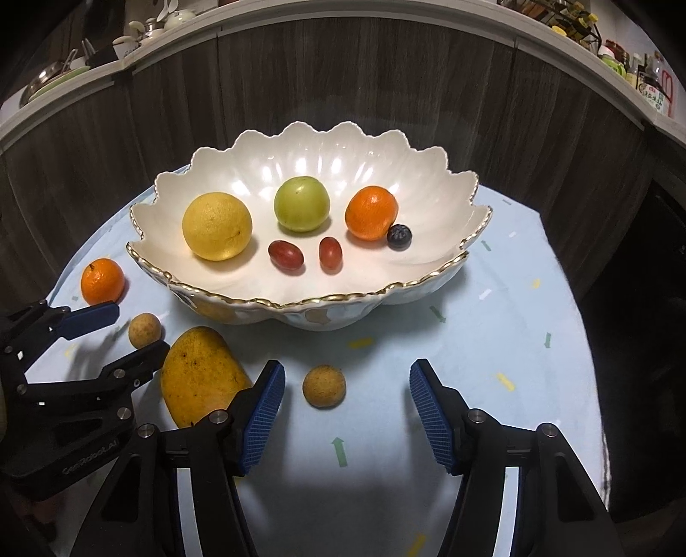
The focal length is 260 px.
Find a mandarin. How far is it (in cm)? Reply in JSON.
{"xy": [371, 212], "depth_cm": 19.0}
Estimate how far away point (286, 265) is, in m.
0.184
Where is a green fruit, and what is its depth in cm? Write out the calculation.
Position in the image: (301, 203)
Opposite edges: (273, 204), (330, 204)
Span in the image = 330 - 273 = 57 px
True span ≈ 4.7 cm
Distance from the camera = focal length * true span / span in the image = 260 * 4.7 / 57 = 21.4 cm
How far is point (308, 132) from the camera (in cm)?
27.5
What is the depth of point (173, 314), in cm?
16.6
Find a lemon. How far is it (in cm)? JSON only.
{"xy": [216, 225], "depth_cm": 16.0}
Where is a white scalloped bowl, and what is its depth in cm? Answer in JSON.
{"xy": [429, 172], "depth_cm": 23.1}
